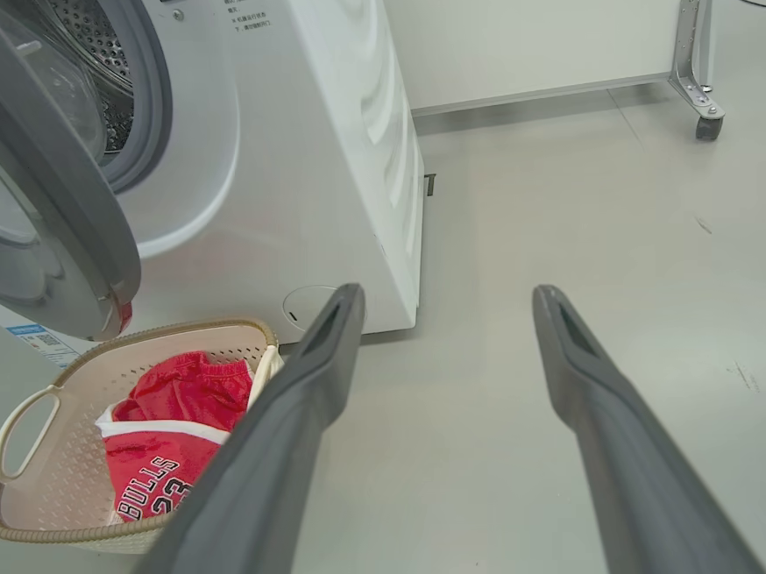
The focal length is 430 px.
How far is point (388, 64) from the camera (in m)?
0.637
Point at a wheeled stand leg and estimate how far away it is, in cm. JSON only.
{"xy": [694, 93], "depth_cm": 83.4}
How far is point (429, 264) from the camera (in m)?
0.708
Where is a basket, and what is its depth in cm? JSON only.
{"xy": [51, 500], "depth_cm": 42.8}
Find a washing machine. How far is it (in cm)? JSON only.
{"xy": [148, 165], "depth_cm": 41.8}
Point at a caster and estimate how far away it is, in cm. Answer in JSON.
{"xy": [709, 125], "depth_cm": 78.8}
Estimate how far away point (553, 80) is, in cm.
91.0
